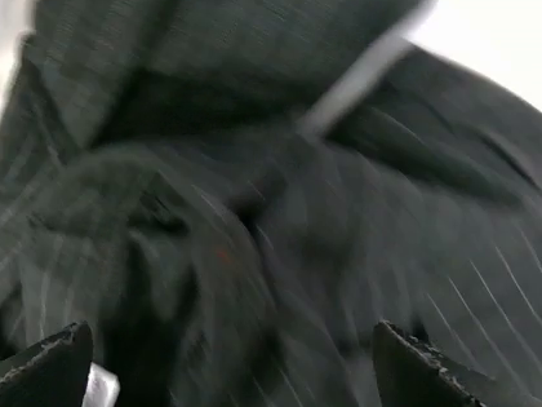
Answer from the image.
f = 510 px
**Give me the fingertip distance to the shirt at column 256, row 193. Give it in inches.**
About 2.2 in straight-line.

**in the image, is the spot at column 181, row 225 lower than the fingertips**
No.

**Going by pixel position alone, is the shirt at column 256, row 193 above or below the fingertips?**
In the photo, the shirt at column 256, row 193 is above the fingertips.

